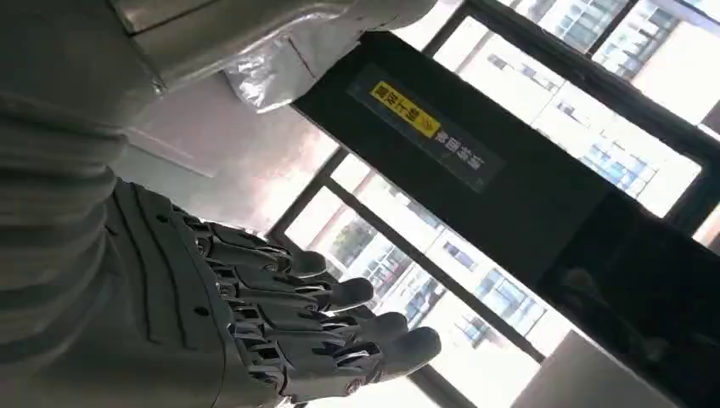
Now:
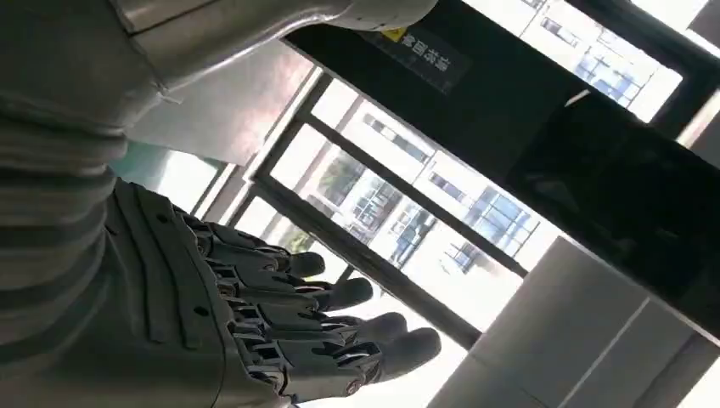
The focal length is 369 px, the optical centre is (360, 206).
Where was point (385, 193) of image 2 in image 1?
[395, 257]
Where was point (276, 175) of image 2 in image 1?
[290, 234]
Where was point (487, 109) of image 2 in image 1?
[519, 209]
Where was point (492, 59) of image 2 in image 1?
[525, 161]
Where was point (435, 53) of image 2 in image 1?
[467, 151]
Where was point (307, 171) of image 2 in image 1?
[321, 232]
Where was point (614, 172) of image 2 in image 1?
[652, 285]
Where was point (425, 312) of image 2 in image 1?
[429, 389]
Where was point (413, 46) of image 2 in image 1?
[446, 142]
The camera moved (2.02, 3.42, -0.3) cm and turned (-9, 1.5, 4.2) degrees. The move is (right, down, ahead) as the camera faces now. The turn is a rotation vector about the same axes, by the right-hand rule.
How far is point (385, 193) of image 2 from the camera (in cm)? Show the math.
In image 1: (395, 257)
Lens distortion: small
Without the rotation = (395, 257) rotated by (9, -1.5, -4.2) degrees = (386, 196)
Shift in y = 196 - 193 = 3 px, too small to triangulate
Estimated depth ≈ 236.6 cm
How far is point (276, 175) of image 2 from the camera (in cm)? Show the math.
In image 1: (290, 234)
Lens distortion: small
Without the rotation = (290, 234) rotated by (9, -1.5, -4.2) degrees = (280, 181)
Shift in y = 181 - 175 = 6 px, too small to triangulate
Estimated depth ≈ 242.0 cm
